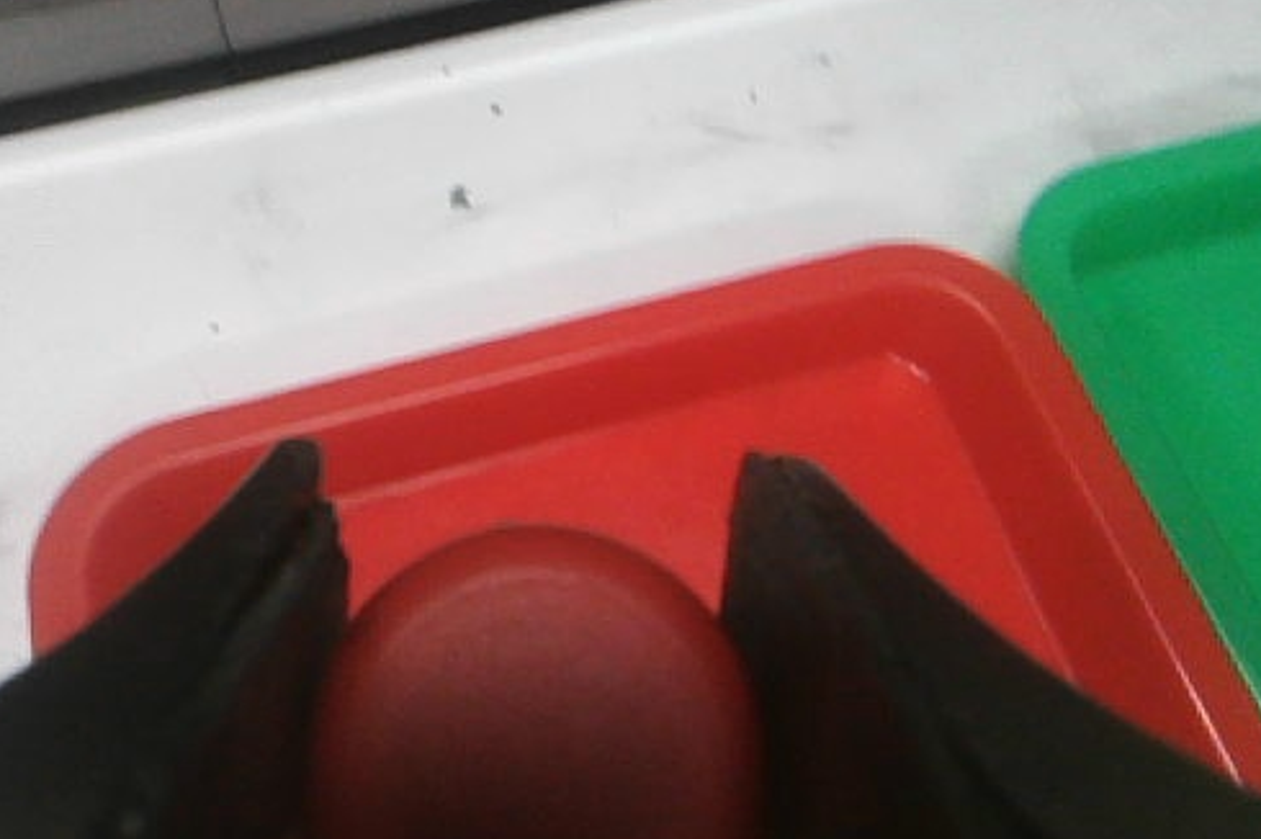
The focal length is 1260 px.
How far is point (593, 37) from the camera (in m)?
0.414
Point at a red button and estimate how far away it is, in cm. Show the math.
Pixel: (539, 729)
Edge pixels: (317, 728), (755, 728)
Span in pixels = 755 - 317 = 438 px
True span: about 3.5 cm
Depth = focal length * true span / span in pixels = 1260 * 3.5 / 438 = 10.1 cm
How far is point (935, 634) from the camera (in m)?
0.087
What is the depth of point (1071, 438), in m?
0.320
